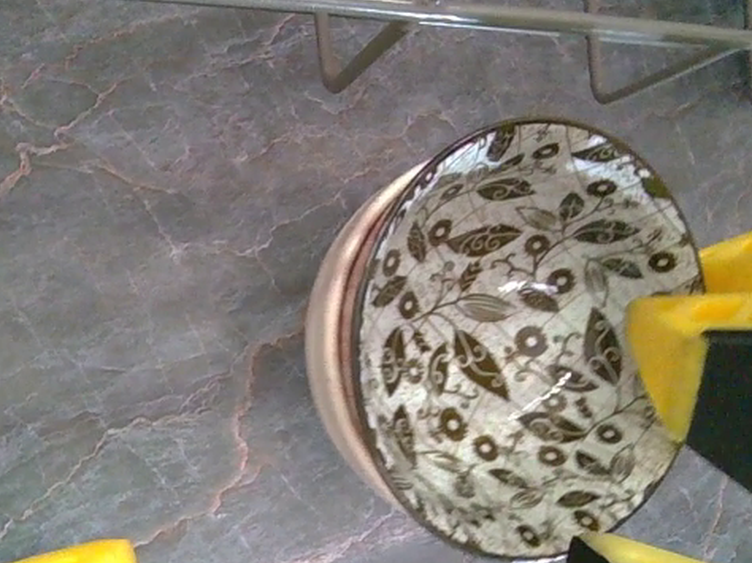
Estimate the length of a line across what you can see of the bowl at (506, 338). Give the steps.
True size ~ 11.0 cm
Edge pixels: (465, 548), (532, 119)
Apparent size = sqrt((532 - 465)**2 + (548 - 119)**2) = 434 px
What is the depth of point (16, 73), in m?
0.189
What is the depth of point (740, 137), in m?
0.310
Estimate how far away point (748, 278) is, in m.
0.178
